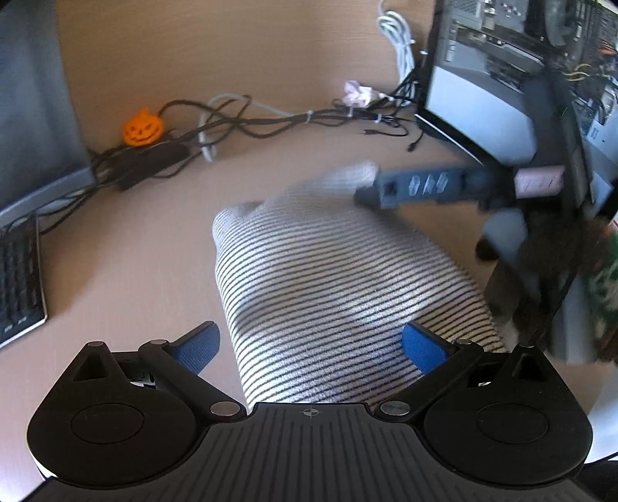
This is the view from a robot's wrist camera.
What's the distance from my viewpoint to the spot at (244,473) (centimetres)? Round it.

The spot at (244,473) sits 4 centimetres from the camera.

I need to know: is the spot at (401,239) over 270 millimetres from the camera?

No

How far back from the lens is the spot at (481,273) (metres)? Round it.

In this image, the depth of the spot at (481,273) is roughly 0.25 metres.

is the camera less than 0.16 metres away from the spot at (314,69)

No

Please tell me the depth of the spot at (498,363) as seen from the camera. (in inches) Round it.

The spot at (498,363) sits 3 inches from the camera.

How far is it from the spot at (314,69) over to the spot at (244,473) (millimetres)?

The estimated distance from the spot at (244,473) to the spot at (314,69) is 470 millimetres.

